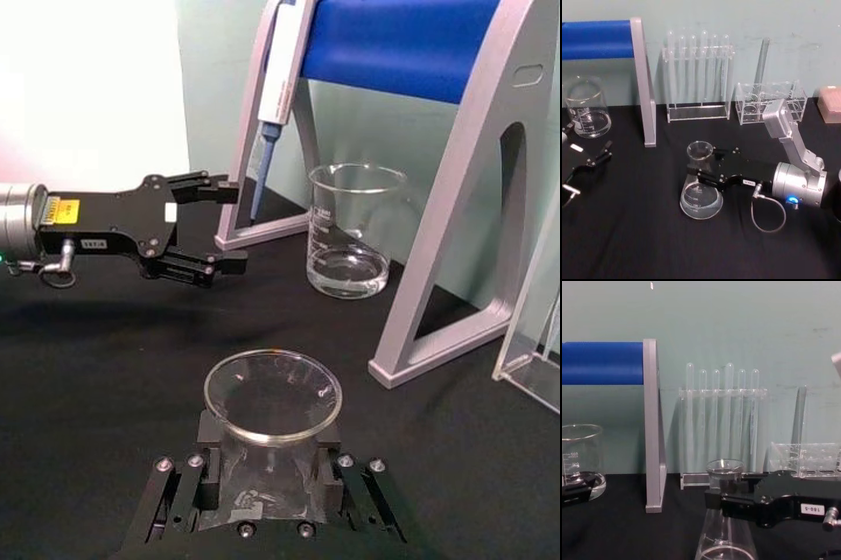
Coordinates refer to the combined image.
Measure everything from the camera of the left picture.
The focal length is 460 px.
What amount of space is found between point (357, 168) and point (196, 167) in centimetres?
62.2

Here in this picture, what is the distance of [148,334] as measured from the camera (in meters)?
0.41

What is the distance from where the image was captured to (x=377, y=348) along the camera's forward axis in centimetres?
40.7

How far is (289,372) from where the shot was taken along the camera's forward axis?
0.530 ft

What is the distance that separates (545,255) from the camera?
32.4 cm

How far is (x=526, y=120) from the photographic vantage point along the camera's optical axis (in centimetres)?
31.0

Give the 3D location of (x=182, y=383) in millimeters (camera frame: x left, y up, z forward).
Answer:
(78, -82, 360)

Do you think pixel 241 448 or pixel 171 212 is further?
pixel 171 212

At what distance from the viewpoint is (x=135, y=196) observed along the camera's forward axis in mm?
339

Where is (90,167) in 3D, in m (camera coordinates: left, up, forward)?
(0.414, 0.246, 0.972)

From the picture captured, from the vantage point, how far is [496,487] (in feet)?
0.95

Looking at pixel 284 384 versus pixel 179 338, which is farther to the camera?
pixel 179 338

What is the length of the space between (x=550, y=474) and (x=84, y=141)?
0.96 metres

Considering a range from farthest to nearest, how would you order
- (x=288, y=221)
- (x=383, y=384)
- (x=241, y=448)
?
(x=288, y=221) > (x=383, y=384) > (x=241, y=448)

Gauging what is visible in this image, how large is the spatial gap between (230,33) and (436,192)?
585 millimetres

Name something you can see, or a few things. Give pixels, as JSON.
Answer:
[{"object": "erlenmeyer flask", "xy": [272, 403]}]

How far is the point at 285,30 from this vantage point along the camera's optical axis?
0.42 metres

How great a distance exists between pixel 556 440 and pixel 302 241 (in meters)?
0.35
